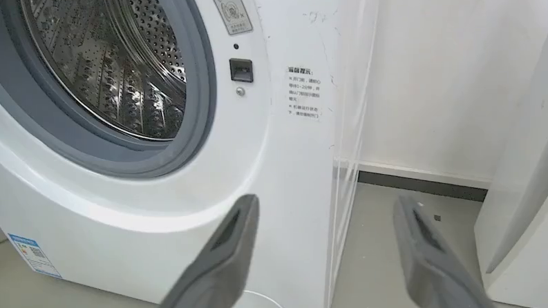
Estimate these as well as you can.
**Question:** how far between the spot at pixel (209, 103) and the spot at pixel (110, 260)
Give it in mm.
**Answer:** 380 mm

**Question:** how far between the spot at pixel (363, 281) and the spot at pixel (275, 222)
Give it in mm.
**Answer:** 372 mm

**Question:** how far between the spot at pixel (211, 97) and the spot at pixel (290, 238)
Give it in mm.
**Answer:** 193 mm

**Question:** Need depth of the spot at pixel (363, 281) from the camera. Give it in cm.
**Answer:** 68.3 cm

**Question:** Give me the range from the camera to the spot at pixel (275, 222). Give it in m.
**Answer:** 0.420 m

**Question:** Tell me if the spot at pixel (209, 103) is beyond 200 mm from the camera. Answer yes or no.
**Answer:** yes

